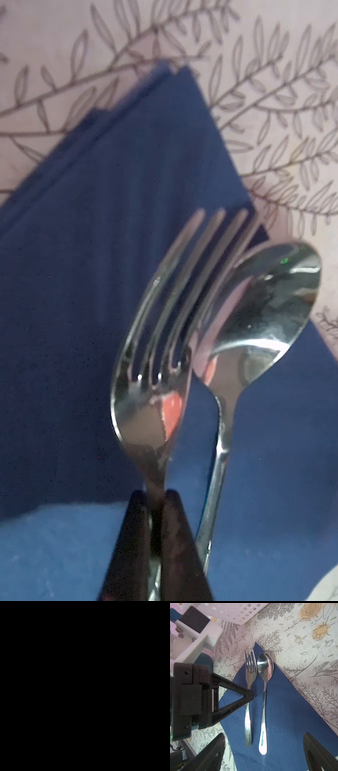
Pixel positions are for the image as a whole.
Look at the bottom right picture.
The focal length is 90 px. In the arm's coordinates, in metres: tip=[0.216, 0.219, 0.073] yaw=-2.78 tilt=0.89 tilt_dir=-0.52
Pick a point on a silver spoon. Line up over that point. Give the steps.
Silver spoon: at (264, 690)
Where the gripper would land: (287, 726)
Error right in the image ≈ -0.040 m
Error up in the image ≈ 0.053 m
Image right, in the arm's axes = (cos(yaw), sin(yaw)) = (cos(-2.78), sin(-2.78)) = (-0.935, -0.354)
Image up, in the arm's axes = (-sin(yaw), cos(yaw)) = (0.354, -0.935)
Move = error right × image right + error up × image up = -0.040 × (-0.935, -0.354) + 0.053 × (0.354, -0.935) = (0.056, -0.035) m
Target = tip + move = (0.216, 0.219) + (0.056, -0.035) = (0.272, 0.184) m
Length of the move = √(0.056² + (-0.035)²) = 0.066 m
Lined up before moving (within 0.02 m)? 0.066 ≥ 0.02, so no
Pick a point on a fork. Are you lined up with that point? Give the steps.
Fork: at (250, 673)
Where the gripper would land: (287, 726)
Error right in the image ≈ -0.074 m
Error up in the image ≈ 0.089 m
Image right, in the arm's axes = (cos(yaw), sin(yaw)) = (cos(-2.78), sin(-2.78)) = (-0.935, -0.354)
Image up, in the arm's axes = (-sin(yaw), cos(yaw)) = (0.354, -0.935)
Move = error right × image right + error up × image up = -0.074 × (-0.935, -0.354) + 0.089 × (0.354, -0.935) = (0.101, -0.057) m
Target = tip + move = (0.216, 0.219) + (0.101, -0.057) = (0.317, 0.162) m
Length of the move = √(0.101² + (-0.057)²) = 0.116 m
Lined up (within 0.02 m)? 0.116 ≥ 0.02, so no
